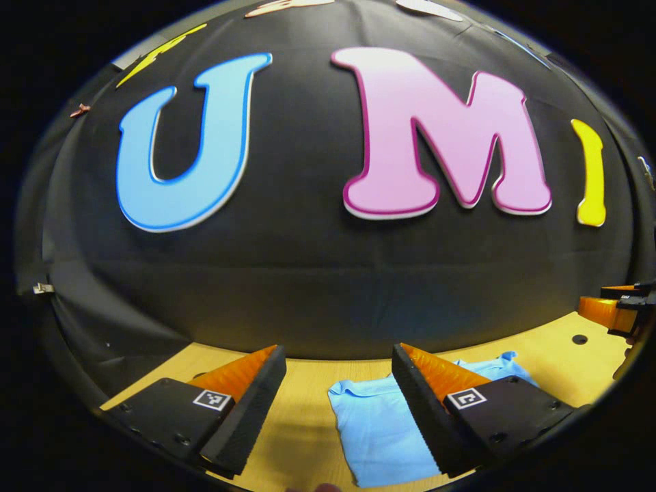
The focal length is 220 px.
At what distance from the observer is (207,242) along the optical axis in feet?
0.876

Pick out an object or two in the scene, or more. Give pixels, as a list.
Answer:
- wooden table (305,437)

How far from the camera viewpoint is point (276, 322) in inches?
12.66

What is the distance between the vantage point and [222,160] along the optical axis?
0.752 feet

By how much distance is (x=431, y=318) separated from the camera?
290 mm

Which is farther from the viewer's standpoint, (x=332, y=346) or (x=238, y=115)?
(x=332, y=346)

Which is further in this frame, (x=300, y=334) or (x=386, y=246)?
(x=300, y=334)

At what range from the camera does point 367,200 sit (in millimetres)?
233

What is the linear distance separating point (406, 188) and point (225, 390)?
25.4cm

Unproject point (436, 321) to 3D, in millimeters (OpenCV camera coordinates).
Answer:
(168, 133, 293)

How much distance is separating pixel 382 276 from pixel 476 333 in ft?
0.809

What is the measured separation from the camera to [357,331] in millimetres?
314

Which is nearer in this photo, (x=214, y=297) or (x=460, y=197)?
(x=460, y=197)

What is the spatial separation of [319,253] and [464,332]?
297 mm

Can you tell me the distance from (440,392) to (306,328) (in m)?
0.277

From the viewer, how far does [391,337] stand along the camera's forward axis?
317 millimetres

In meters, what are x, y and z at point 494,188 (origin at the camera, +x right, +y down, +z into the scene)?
(0.214, -0.086, 0.214)

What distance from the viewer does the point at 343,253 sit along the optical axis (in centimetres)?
26.1
